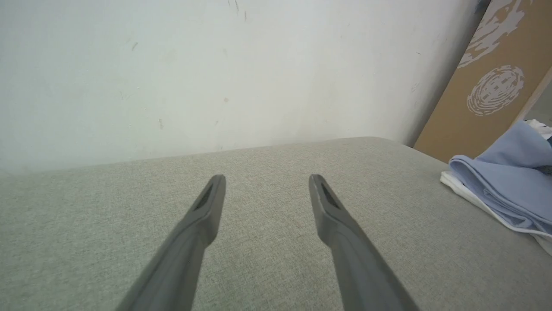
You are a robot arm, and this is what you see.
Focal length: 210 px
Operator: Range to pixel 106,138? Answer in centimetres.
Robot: 36.6 cm
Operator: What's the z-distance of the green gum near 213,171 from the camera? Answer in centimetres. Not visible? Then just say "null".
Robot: null
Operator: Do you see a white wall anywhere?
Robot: Yes
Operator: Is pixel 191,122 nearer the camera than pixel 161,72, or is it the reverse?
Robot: Pixel 161,72
